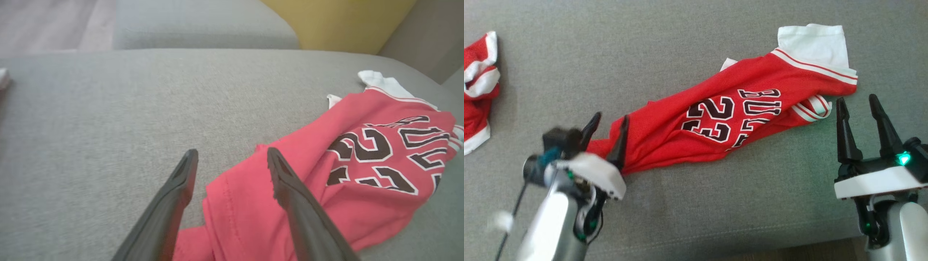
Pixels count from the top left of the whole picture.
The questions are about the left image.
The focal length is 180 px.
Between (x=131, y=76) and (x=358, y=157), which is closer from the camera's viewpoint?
(x=358, y=157)

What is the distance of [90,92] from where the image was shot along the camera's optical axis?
20.2 cm

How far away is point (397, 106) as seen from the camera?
0.801ft

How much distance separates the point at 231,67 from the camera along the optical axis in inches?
11.12

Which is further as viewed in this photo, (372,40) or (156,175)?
(372,40)

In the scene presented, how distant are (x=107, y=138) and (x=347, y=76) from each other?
39.2 centimetres

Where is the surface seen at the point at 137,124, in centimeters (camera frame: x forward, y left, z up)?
(18.1, 9.7, 1.5)

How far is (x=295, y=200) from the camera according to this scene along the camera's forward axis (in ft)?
0.23

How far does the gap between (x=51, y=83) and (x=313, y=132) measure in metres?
0.31

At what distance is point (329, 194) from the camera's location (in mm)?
146

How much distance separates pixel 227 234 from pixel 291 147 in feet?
0.30

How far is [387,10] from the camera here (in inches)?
20.10

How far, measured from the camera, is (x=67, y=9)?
1161 millimetres

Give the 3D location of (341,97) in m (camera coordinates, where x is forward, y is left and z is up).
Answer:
(0.274, -0.172, 0.065)

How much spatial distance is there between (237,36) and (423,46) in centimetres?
62.2

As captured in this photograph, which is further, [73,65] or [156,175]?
[73,65]

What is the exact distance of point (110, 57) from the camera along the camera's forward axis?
0.26 m
